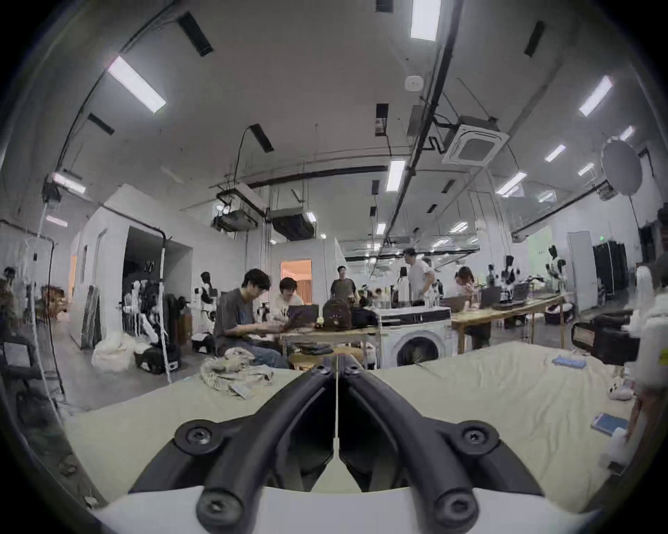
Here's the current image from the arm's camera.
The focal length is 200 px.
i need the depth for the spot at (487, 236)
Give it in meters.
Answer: 5.342
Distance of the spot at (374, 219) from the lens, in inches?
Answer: 365.4
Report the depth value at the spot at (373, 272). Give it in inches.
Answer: 347.6
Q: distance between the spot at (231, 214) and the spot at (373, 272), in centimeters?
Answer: 625.3
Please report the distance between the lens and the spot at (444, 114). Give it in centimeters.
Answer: 328.9
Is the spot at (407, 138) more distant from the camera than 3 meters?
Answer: Yep.
